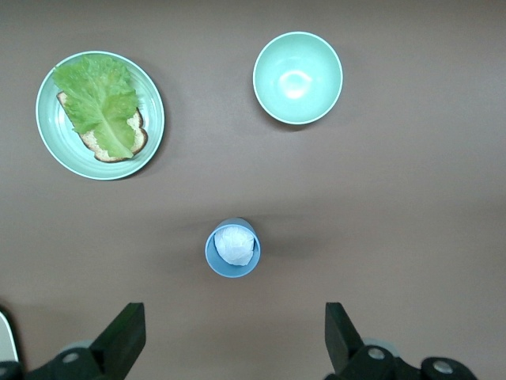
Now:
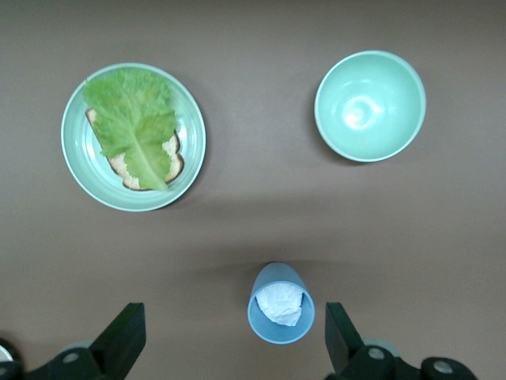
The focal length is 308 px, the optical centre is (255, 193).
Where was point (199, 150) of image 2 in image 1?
[159, 124]
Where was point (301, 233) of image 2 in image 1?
[253, 191]
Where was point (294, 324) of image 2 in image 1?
[246, 263]
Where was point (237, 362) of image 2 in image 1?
[206, 308]
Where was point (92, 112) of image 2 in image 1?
[63, 95]
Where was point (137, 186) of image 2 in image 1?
[107, 157]
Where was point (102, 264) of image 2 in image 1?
[81, 230]
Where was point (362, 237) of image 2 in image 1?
[305, 192]
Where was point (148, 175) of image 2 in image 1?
[115, 145]
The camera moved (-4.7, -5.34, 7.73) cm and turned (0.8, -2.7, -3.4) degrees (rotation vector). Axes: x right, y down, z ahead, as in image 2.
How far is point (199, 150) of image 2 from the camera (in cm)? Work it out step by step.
Match in image 1: (159, 124)
Lens distortion: small
Without the rotation = (159, 124) rotated by (-0.8, 2.7, 3.4) degrees = (179, 124)
Disparity in y = 124 - 150 = -26 px
Pixels from centre = 124 - 193 = -69 px
Depth = (focal length × move down - pixels from centre × move ahead) / disparity = (308 × (-5.34) - (-69) × 7.73) / (-26) = (-1644.72 - (-533.37)) / (-26) = -1111.35 / (-26) = 42.7 cm
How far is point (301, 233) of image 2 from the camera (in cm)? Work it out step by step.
Match in image 1: (253, 191)
Lens distortion: small
Without the rotation = (253, 191) rotated by (-0.8, 2.7, 3.4) degrees = (268, 196)
Disparity in y = 196 - 233 = -37 px
Pixels from centre = 196 - 193 = 3 px
Depth = (focal length × move down - pixels from centre × move ahead) / disparity = (308 × (-5.34) - 3 × 7.73) / (-37) = (-1644.72 - 23.19) / (-37) = -1667.91 / (-37) = 45.1 cm
